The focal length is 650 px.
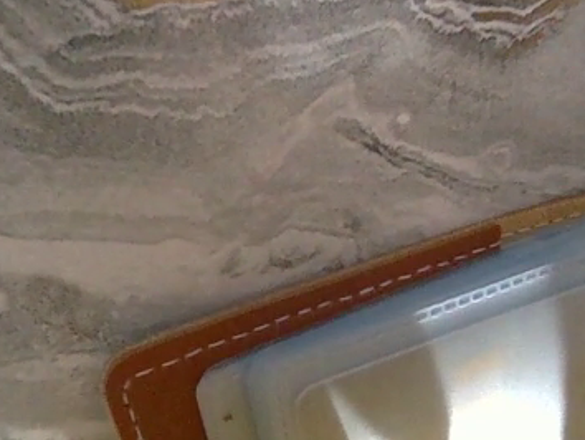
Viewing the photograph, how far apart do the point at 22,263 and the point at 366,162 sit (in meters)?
0.043

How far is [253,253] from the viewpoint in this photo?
3.26 inches

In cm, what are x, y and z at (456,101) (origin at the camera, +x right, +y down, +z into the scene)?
(2.1, -1.5, 8.5)

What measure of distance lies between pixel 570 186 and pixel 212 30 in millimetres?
58

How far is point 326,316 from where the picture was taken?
0.087 metres

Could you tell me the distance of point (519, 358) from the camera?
0.312 feet

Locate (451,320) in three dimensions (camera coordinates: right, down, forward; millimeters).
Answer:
(22, 14, 89)

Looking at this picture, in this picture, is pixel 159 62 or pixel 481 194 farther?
pixel 481 194

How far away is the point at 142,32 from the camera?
6.9 centimetres

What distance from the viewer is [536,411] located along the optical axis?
0.100 m

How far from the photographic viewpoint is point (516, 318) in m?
0.093

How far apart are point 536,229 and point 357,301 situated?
0.031m

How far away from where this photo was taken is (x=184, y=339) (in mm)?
81

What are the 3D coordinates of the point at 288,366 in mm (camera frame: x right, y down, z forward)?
(-1, 19, 82)

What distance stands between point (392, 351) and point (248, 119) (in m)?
0.036

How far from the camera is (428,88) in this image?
83mm

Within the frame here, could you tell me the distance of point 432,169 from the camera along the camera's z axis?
0.287ft

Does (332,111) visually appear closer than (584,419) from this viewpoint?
Yes

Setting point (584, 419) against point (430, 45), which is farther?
point (584, 419)

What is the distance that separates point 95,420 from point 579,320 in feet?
0.236
